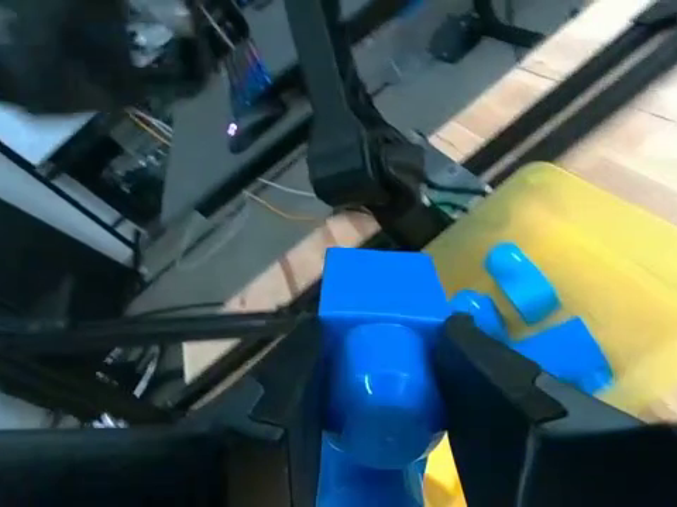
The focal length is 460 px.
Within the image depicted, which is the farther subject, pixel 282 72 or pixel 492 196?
pixel 282 72

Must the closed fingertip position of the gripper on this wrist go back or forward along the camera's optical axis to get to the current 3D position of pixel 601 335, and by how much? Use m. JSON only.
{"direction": "forward", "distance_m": 0.229}

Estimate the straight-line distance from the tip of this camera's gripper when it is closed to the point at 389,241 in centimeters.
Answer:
38.4

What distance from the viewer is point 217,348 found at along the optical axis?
594mm

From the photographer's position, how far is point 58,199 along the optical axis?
9.047 ft

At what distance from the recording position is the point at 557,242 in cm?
40.4

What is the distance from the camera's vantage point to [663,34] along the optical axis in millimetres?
478

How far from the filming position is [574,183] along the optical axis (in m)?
0.357

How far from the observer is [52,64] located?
0.464 feet

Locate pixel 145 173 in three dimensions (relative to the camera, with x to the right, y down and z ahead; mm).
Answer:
(-1286, -533, 3062)

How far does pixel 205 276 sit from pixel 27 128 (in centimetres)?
126.1

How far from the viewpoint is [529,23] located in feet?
7.754

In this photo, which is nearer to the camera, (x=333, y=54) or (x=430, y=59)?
(x=333, y=54)

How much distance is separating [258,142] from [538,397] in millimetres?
827

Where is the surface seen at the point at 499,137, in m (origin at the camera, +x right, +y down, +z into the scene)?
(0.183, -0.131, 0.516)

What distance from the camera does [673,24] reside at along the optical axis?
47.3cm

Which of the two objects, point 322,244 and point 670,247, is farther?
point 322,244

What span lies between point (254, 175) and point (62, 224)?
2.341 m

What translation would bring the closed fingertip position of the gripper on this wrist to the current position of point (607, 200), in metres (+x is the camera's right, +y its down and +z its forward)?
(0.184, -0.058, 0.221)

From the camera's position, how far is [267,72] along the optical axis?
2.722 ft

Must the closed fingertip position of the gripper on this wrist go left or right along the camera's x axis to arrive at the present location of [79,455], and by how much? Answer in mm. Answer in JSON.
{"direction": "left", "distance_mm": 32}

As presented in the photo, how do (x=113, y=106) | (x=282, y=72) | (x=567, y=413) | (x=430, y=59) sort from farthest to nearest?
(x=430, y=59) > (x=282, y=72) > (x=113, y=106) > (x=567, y=413)

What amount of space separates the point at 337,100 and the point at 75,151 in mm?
2890

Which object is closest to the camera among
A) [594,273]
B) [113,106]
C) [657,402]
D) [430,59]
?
[113,106]

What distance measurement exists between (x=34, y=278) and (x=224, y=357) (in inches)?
83.11

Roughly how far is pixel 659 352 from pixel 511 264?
0.410 feet

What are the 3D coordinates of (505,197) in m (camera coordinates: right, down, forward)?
(0.150, -0.050, 0.408)
